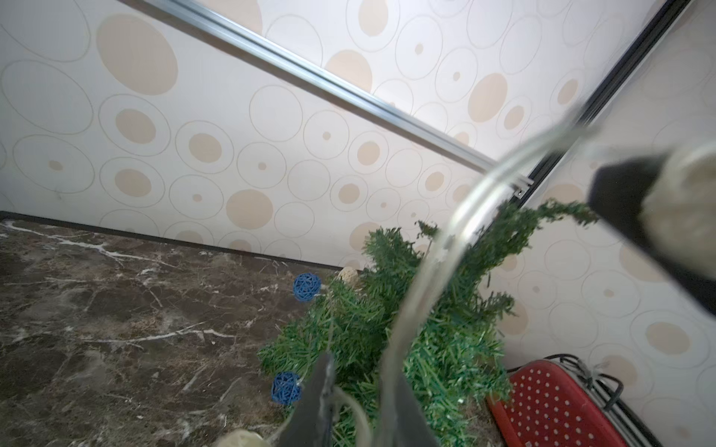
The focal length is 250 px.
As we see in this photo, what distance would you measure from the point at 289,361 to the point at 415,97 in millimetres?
543

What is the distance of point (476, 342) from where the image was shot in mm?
228

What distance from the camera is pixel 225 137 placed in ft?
1.670

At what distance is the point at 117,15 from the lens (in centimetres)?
37.5

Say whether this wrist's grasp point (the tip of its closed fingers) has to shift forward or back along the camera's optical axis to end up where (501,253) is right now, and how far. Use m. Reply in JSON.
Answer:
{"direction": "forward", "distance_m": 0.118}

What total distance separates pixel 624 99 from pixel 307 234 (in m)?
0.899

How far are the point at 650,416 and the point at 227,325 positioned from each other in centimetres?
86.3

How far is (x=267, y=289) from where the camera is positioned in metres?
0.568

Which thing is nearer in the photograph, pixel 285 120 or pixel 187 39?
pixel 187 39

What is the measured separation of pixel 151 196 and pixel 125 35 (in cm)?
26.9

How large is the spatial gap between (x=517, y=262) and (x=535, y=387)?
0.382 meters

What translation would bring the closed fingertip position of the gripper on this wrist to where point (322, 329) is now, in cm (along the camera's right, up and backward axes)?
(-3.7, -5.9, -18.0)

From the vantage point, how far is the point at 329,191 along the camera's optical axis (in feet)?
2.112

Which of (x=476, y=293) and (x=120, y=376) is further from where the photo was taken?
(x=120, y=376)

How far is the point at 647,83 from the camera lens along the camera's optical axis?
61.7 centimetres

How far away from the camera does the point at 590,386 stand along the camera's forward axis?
18.59 inches

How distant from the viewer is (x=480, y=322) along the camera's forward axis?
0.746 ft

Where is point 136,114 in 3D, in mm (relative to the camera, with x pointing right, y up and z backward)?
(-392, 183, -447)

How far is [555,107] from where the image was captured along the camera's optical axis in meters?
0.681

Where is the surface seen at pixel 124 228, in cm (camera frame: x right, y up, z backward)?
(-50.1, -1.0, -54.2)

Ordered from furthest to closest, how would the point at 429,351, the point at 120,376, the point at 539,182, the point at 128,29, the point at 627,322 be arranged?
the point at 539,182, the point at 627,322, the point at 128,29, the point at 120,376, the point at 429,351

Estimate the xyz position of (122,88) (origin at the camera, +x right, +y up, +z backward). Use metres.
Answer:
(-0.394, 0.214, -0.422)

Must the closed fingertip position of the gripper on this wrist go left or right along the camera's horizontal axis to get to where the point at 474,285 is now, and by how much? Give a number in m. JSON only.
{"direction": "right", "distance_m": 0.108}

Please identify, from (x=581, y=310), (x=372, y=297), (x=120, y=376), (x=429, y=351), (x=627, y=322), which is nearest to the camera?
(x=429, y=351)

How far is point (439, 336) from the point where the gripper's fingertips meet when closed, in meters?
0.150

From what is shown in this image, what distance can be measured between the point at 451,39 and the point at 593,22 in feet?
1.200

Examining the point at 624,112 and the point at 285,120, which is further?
the point at 624,112
